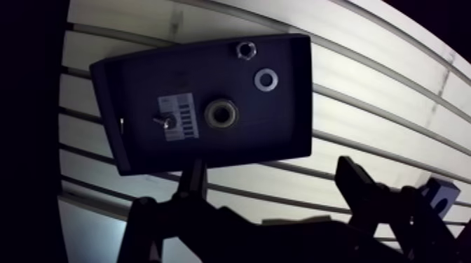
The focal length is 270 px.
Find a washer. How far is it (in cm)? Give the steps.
Location: (265, 71)
Endpoints: (258, 71), (274, 88)
Size in pixels = sqrt((274 - 258)^2 + (88 - 71)^2) = 23 px
Actual size ≈ 2.3 cm
Depth = focal length * actual size / size in pixels = 270 * 2.3 / 23 = 27.0 cm
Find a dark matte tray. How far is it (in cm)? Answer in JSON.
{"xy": [198, 68], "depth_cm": 25.8}
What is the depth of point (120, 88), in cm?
26.0
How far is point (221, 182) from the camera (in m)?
0.321
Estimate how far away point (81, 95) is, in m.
0.271
